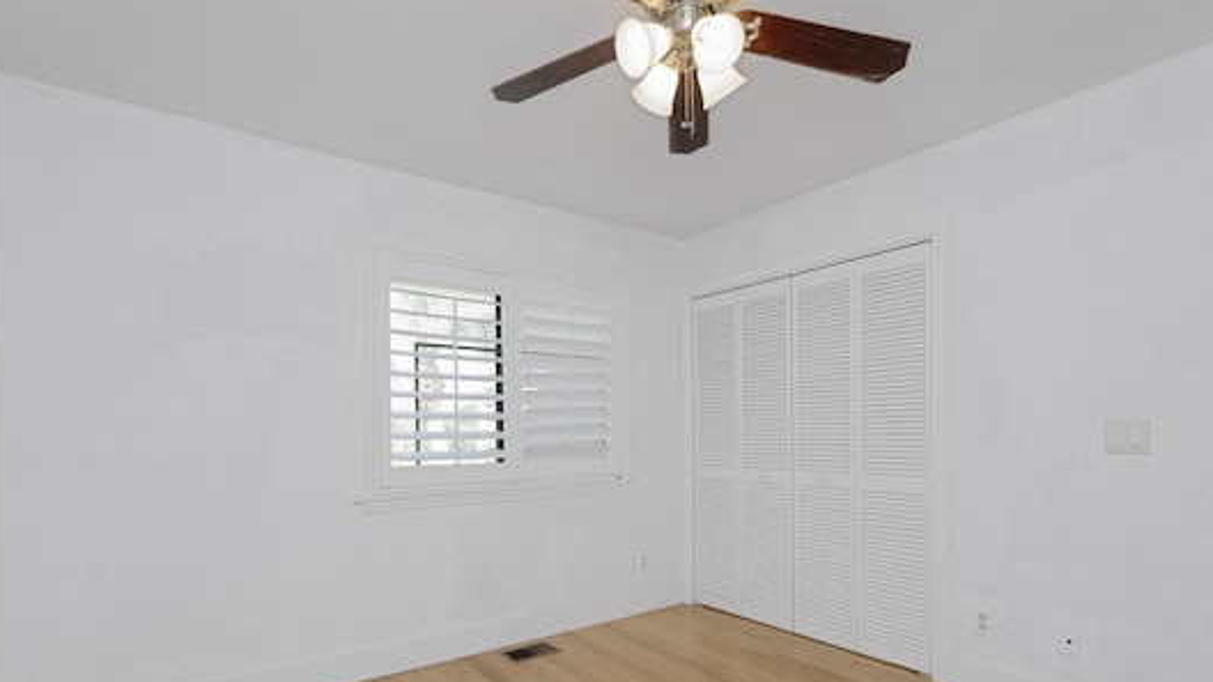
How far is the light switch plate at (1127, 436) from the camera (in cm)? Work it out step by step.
Opposite edges: (1103, 436), (1151, 436)
Physical size ≈ 17.7 cm
Apparent size = 1151 − 1103 = 48 px
Focal length ≈ 630 px
Distance = focal length × physical size ÷ apparent size = 630 × 17.7 ÷ 48 = 232.3 cm
